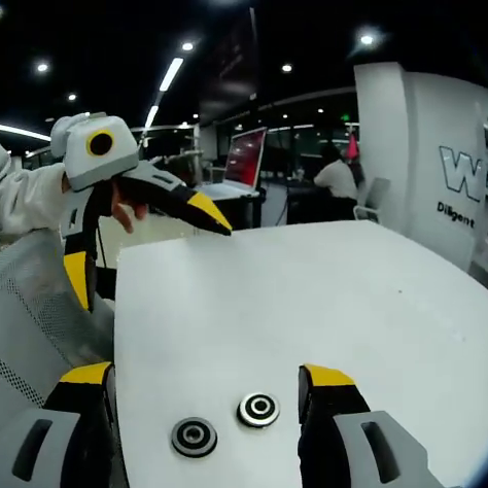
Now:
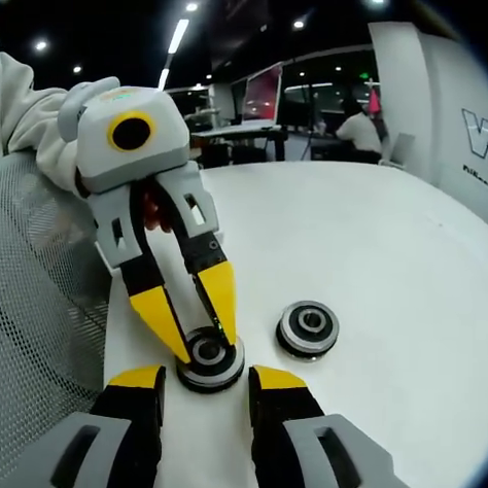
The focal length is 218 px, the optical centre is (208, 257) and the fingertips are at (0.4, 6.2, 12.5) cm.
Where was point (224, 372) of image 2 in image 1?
[204, 446]
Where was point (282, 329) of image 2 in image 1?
[240, 412]
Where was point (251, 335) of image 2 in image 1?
[221, 412]
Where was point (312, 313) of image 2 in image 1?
[261, 401]
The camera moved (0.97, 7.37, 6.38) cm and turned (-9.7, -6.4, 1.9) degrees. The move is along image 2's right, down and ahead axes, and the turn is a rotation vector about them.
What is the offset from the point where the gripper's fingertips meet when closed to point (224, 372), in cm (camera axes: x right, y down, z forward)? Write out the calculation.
Same point in image 1: (204, 446)
Lens distortion: too large to triangulate
Depth ~ 11.0 cm
Right of the camera ~ 0.9 cm
Down from the camera ~ 6.4 cm
Offset = (right, down, depth) - fingertips = (0.9, 6.4, 11.0) - (0.4, 6.2, 12.5) = (0.5, 0.2, -1.5) cm
Between the fingers? yes
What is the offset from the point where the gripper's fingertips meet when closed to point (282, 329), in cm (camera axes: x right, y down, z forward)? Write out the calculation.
Same point in image 1: (240, 412)
Lens distortion: too large to triangulate
Depth ~ 13.1 cm
Right of the camera ~ 4.8 cm
Down from the camera ~ 4.7 cm
Offset = (right, down, depth) - fingertips = (4.8, 4.7, 13.1) - (0.4, 6.2, 12.5) = (4.4, -1.5, 0.6) cm
Between the fingers? maybe
